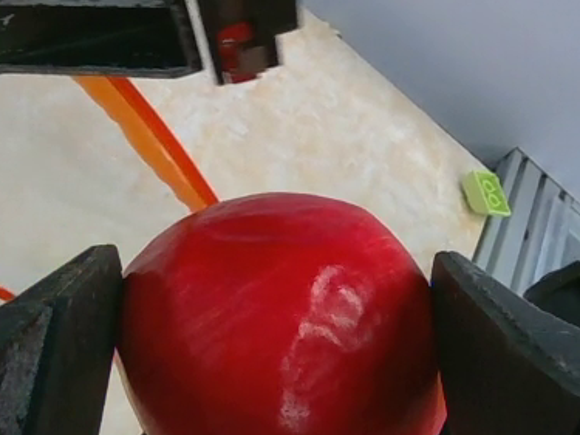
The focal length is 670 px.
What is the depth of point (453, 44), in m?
0.729
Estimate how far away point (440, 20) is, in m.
0.720
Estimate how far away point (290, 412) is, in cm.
11.9
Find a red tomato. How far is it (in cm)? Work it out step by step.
Position in the image: (277, 336)
Edge pixels: (142, 425), (429, 309)
Apparent size = √((429 − 142)² + (425 − 309)²) = 310 px
Physical size ≈ 6.2 cm
Depth = focal length × physical size ÷ apparent size = 670 × 6.2 ÷ 310 = 13.4 cm
